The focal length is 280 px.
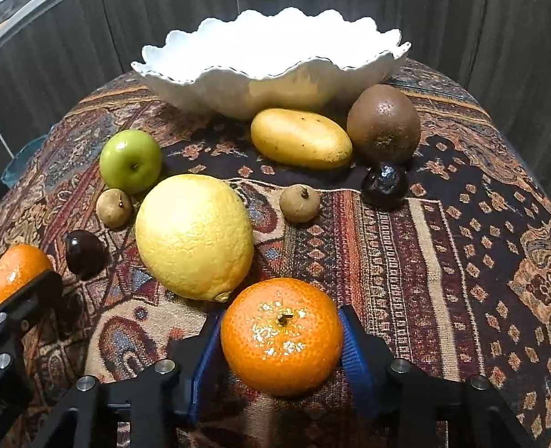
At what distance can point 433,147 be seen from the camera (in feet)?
0.67

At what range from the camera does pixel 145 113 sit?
276mm

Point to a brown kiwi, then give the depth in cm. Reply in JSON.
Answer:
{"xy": [383, 123], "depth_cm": 15.7}

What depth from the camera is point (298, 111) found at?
18.7 centimetres

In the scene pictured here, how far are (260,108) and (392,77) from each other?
220mm

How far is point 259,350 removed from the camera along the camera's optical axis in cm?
8.8

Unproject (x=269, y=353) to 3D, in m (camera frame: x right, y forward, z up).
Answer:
(-0.002, 0.087, -0.043)

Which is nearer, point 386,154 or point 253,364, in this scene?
point 253,364

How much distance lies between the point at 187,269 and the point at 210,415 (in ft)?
0.21

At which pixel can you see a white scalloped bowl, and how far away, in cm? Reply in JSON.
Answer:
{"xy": [195, 83], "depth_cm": 17.4}

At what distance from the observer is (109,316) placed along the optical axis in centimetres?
13.0

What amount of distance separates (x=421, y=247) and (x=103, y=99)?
0.44m

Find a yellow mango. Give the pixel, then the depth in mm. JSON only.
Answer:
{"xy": [301, 138], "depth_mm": 172}

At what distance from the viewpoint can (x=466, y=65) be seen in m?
0.35

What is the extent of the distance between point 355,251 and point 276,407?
90mm

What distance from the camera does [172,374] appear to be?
0.228 feet

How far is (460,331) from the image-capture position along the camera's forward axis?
111 mm

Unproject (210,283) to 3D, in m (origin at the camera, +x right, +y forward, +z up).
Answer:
(-0.026, 0.110, -0.024)

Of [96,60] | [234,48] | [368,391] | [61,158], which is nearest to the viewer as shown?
[368,391]

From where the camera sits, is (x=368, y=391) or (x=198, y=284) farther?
(x=198, y=284)
